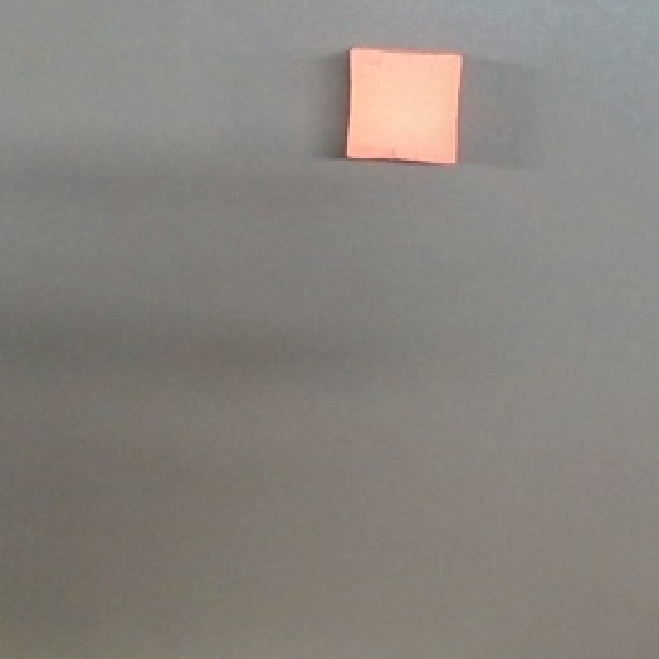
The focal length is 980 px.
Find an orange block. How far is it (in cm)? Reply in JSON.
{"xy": [403, 89], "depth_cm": 53.6}
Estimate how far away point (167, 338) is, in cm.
64.4
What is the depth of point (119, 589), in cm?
70.5
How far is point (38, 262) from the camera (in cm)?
63.1
